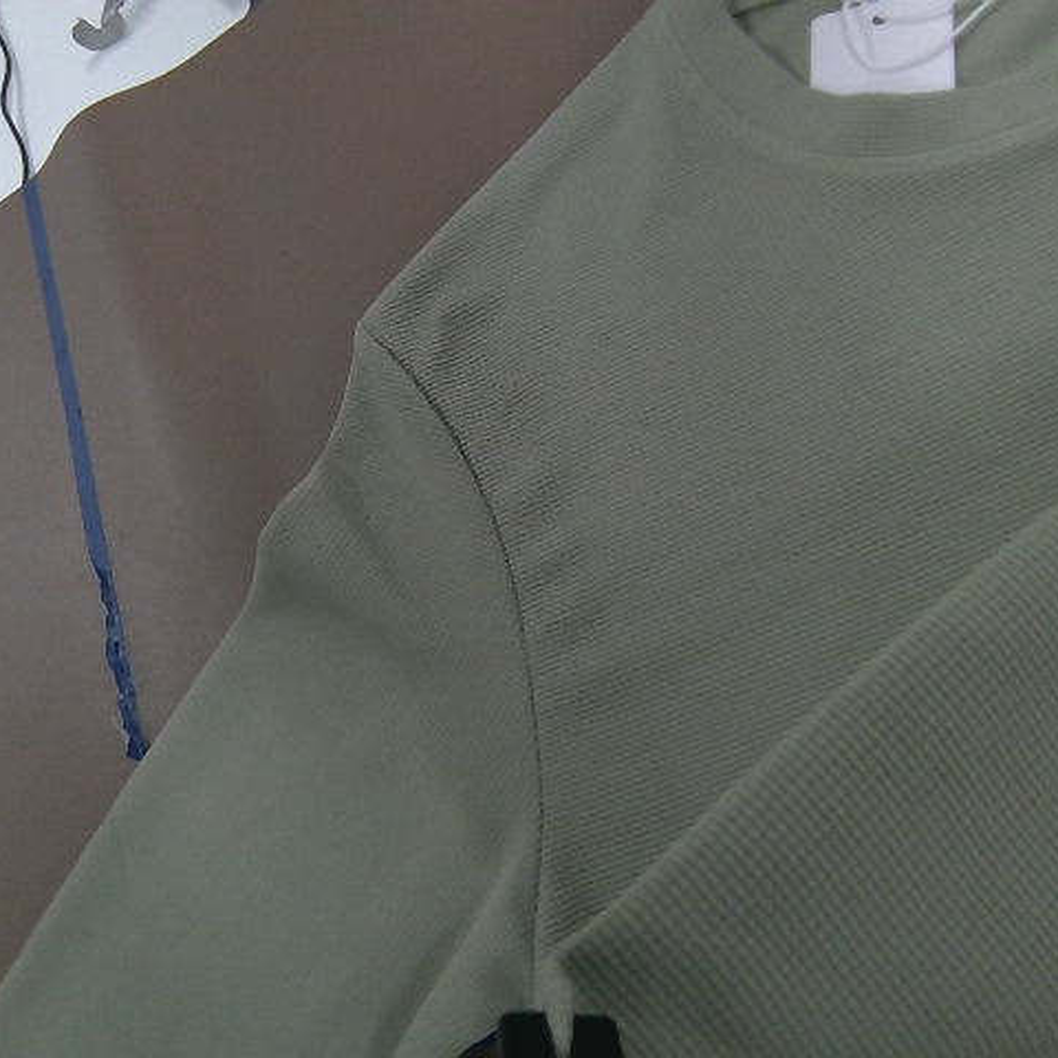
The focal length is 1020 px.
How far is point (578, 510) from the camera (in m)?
0.326
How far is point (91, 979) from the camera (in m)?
0.382
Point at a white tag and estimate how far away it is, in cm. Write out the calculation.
Location: (882, 42)
Opposite edges: (812, 47), (953, 47)
Apparent span = 953 − 812 = 141 px
Physical span ≈ 4.1 cm
Distance = focal length × physical span / apparent span = 1020 × 4.1 / 141 = 29.7 cm
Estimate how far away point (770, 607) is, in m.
0.294
